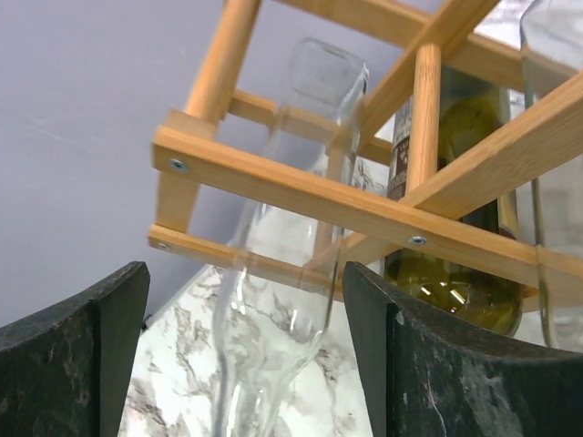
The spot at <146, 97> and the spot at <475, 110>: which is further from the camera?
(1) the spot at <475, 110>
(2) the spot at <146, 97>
2
